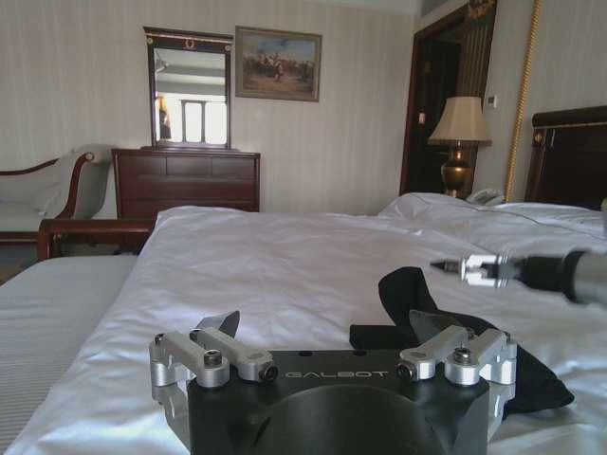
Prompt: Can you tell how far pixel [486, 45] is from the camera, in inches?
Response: roughly 105.7in

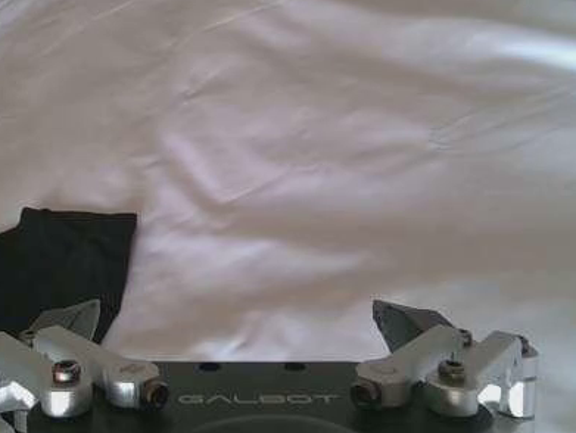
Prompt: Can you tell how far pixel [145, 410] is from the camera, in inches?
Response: roughly 4.8in

